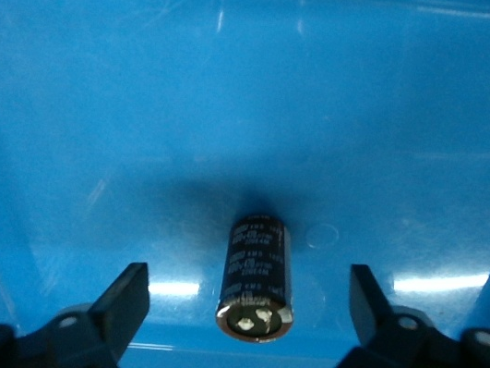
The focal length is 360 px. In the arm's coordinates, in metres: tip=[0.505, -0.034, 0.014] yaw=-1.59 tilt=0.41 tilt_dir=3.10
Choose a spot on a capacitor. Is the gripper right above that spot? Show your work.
Capacitor: at (255, 279)
Spot straight below the gripper: (248, 285)
Error right in the image ≈ 0.005 m
Error up in the image ≈ 0.024 m
Image right, in the arm's axes = (cos(yaw), sin(yaw)) = (cos(-1.59), sin(-1.59)) = (-0.019, -1.000)
Image up, in the arm's axes = (-sin(yaw), cos(yaw)) = (1.000, -0.019)
Move = error right × image right + error up × image up = 0.005 × (-0.019, -1.000) + 0.024 × (1.000, -0.019) = (0.024, -0.005) m
Goal = tip + move = (0.505, -0.034) + (0.024, -0.005) = (0.529, -0.039) m
Distance to move = √(0.024² + (-0.005)²) = 0.025 m
Lined up (within 0.02 m)? 0.025 ≥ 0.02, so no
